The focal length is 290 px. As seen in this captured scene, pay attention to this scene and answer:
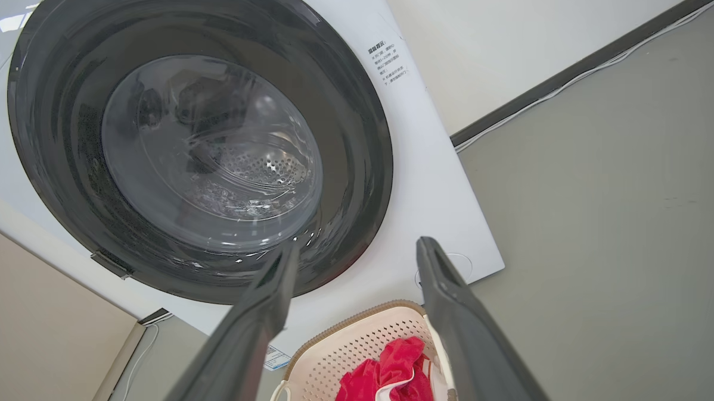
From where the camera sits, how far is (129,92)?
38.6cm

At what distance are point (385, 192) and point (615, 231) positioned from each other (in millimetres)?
437

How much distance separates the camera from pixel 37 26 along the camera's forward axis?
0.316 meters

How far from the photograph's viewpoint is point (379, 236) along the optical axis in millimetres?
516

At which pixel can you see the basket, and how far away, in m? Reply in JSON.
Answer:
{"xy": [359, 347], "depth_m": 0.567}

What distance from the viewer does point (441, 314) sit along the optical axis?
8.4 cm

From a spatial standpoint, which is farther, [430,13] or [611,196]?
[430,13]

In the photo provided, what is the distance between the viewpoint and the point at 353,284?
0.570 meters

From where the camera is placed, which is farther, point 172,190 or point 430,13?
point 430,13

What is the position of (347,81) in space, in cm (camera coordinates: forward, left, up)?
(37.1, 1.3, 14.7)

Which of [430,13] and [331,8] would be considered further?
[430,13]

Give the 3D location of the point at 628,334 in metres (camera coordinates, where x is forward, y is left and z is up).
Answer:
(0.397, -0.390, -0.192)

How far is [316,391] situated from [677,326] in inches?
22.99

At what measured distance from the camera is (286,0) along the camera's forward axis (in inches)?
12.99

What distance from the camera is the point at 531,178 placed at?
741 mm

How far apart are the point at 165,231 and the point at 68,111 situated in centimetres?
21.1

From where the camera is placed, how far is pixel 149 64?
0.371 m

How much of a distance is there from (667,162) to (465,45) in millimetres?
572
